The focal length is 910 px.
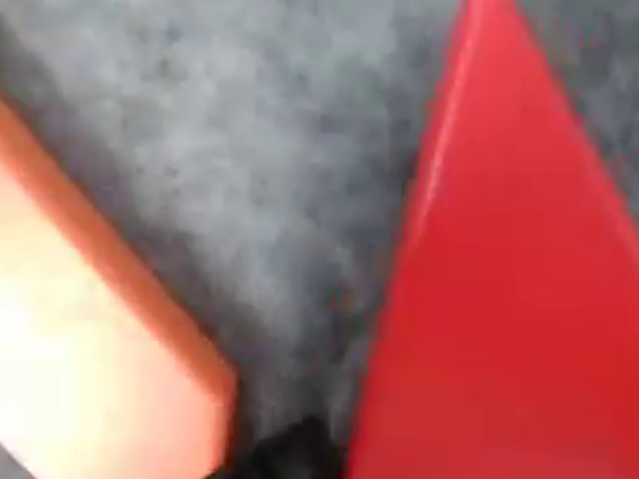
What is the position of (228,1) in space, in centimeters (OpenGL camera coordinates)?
(-0.9, 2.4, -9.5)

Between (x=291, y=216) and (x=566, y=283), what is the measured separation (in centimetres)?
3.1

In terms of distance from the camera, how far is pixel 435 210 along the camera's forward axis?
9.2 centimetres

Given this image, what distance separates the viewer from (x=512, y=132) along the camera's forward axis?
88 millimetres

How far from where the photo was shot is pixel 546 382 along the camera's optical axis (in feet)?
0.323

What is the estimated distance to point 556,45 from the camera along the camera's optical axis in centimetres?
9.2

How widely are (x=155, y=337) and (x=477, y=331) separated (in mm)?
35

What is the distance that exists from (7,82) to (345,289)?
42mm

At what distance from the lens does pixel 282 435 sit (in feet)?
0.362

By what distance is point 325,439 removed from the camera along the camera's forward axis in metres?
0.110

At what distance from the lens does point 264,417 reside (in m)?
0.113

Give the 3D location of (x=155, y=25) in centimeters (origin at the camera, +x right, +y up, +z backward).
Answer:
(-1.6, 2.2, -9.7)

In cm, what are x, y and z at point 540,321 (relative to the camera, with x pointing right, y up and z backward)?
(2.4, -0.9, -9.6)

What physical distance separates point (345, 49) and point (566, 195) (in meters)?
0.027

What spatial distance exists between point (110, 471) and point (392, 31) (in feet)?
0.196

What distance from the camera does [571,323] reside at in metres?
0.095

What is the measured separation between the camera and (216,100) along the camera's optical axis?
99 millimetres
